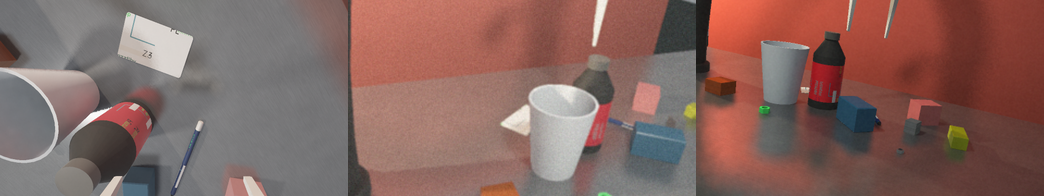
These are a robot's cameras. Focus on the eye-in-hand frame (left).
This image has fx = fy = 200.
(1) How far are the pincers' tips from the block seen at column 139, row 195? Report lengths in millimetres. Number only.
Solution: 165
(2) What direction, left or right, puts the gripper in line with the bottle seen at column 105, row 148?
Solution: left
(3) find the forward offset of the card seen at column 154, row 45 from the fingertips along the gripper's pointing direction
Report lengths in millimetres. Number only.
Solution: 149
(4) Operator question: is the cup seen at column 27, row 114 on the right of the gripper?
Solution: no
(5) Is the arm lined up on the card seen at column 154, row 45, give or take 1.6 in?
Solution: no
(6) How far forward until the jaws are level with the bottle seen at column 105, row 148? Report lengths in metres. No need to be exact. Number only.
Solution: 0.03
